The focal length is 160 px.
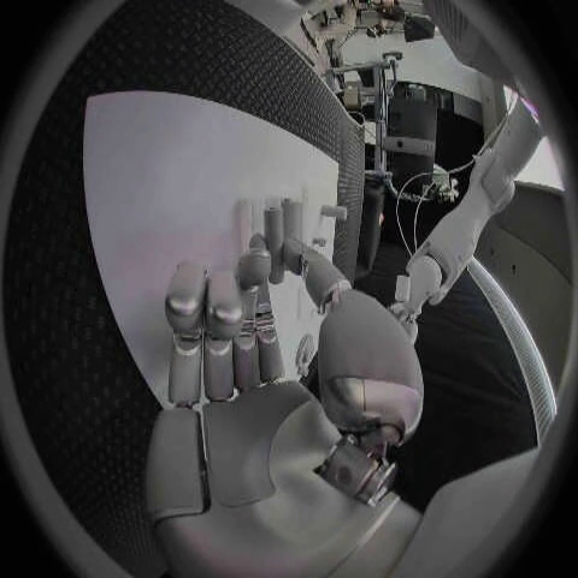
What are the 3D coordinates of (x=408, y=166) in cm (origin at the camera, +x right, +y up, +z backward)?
(80.8, 63.6, -75.7)

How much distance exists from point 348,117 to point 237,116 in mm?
382

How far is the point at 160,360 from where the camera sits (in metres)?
0.100

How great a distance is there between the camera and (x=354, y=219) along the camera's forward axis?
0.514m

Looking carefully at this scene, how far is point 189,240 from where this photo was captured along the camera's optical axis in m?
0.105

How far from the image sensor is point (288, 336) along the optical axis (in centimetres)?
26.6

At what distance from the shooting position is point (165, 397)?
0.346 ft

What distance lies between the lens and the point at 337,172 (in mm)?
308

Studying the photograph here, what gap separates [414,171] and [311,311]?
1106mm

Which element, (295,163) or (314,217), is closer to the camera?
(295,163)

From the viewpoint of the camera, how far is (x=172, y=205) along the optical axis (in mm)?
88

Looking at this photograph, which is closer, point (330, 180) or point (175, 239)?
point (175, 239)

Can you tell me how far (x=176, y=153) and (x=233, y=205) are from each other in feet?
0.192

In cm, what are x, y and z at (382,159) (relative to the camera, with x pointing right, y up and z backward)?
(64.2, 68.1, -82.5)

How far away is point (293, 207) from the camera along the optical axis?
0.494ft

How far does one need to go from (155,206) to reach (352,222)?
21.03 inches

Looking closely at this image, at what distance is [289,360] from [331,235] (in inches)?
9.11

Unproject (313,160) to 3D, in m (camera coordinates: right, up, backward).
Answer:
(0.044, 0.157, -0.217)

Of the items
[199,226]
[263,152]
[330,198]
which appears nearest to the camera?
[199,226]

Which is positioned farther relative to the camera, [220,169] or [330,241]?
[330,241]

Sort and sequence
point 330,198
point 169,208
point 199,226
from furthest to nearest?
point 330,198, point 199,226, point 169,208

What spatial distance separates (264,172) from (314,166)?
11.8cm

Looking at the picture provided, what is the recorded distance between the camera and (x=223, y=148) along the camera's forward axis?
0.349 feet
